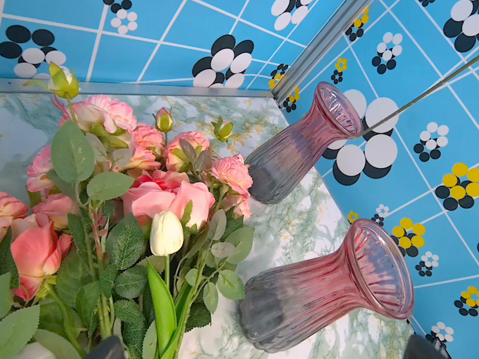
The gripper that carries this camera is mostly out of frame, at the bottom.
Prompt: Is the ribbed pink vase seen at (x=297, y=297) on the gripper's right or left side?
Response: Right.

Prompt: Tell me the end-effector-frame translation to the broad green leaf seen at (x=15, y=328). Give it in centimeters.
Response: Left 21 centimetres, down 12 centimetres and forward 10 centimetres.

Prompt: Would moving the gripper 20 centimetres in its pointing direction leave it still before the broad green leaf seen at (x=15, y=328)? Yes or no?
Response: No.

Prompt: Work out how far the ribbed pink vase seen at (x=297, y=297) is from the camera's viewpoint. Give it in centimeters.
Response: About 33 centimetres.

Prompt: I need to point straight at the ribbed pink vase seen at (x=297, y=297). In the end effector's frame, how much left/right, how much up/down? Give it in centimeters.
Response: Right 5 centimetres and down 17 centimetres.

